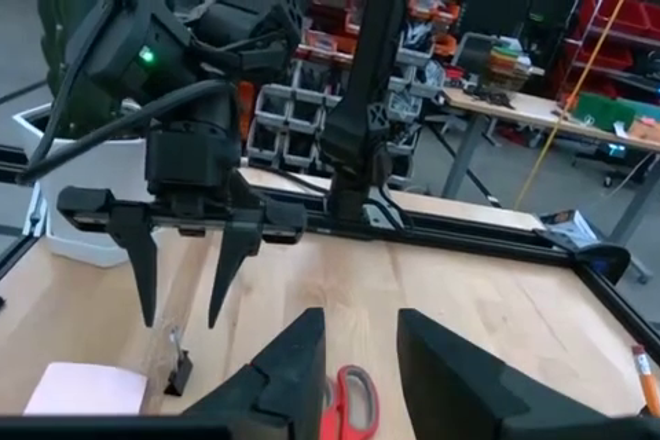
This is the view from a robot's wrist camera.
(1) From the camera's view, is it untrue that the red-handled scissors located at (349, 420) is not to the right of the orange pencil located at (646, 378)?
1. yes
2. no
Solution: 2
(2) A vertical line sweeps across the photo from right to left. Which does it reach last, the red-handled scissors located at (349, 420) or the orange pencil located at (646, 378)?
1. the red-handled scissors
2. the orange pencil
Solution: 1
